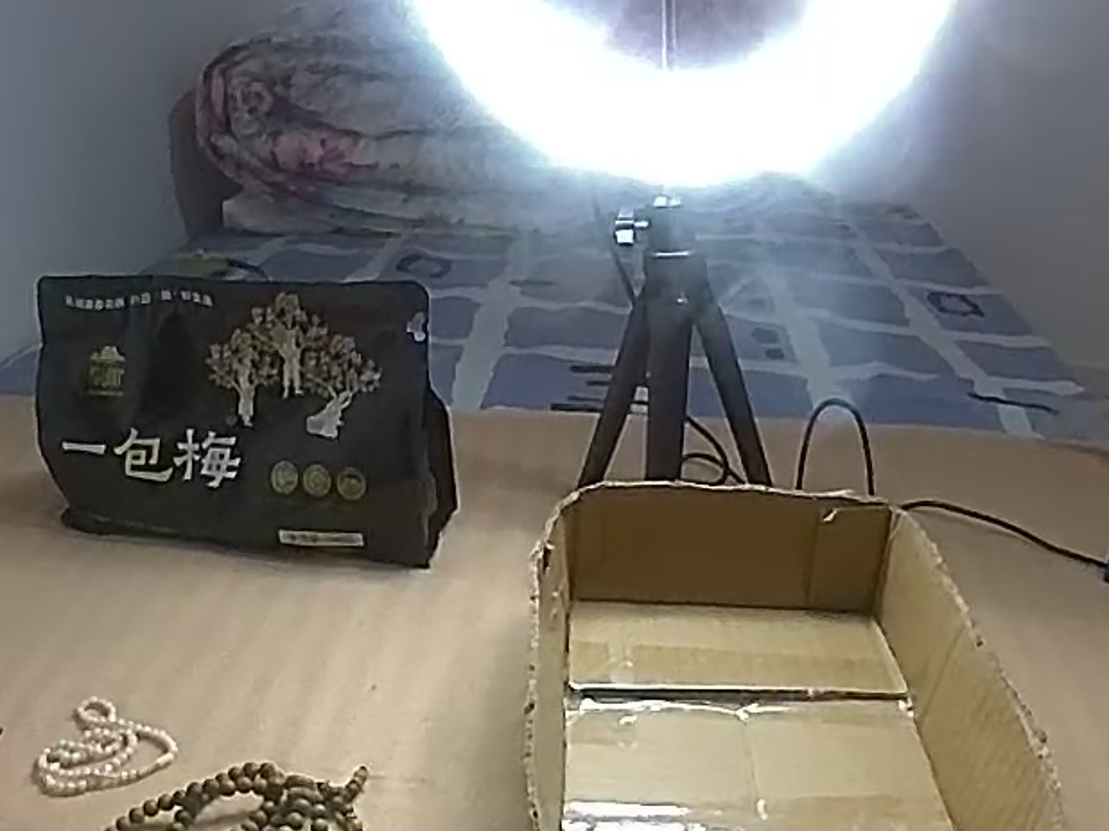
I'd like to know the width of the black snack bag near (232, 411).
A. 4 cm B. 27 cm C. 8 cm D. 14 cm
D
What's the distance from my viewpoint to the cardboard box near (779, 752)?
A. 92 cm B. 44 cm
B
